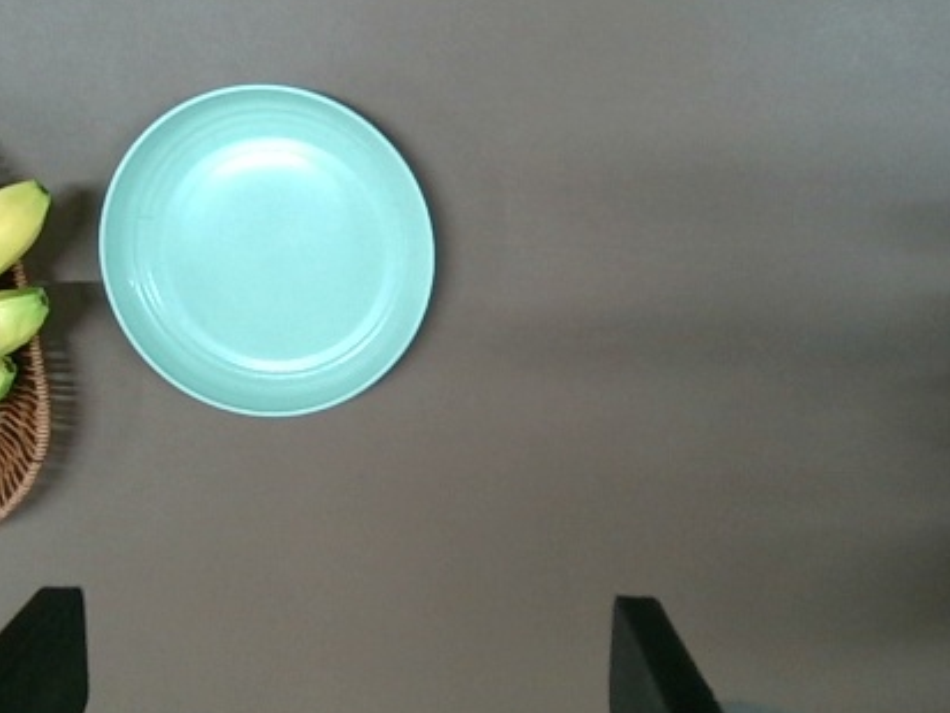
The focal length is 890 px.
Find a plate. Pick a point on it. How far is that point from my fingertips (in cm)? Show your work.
Where the fingertips would meet: pixel (351, 646), depth ≈ 16.4 cm
Plate: pixel (265, 224), depth ≈ 54.0 cm
Ahead = object depth − fingertip depth = 54.0 − 16.4 = 37.6 cm
Right of the fingertips ≈ -7.5 cm
Down from the fingertips ≈ -11.4 cm
Total distance = √(ahead² + right² + down²) = √(37.6² + (-7.5)² + (-11.4)²) = 40.0 cm
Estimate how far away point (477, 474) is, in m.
0.579
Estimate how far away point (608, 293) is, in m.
0.549
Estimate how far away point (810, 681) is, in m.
0.607
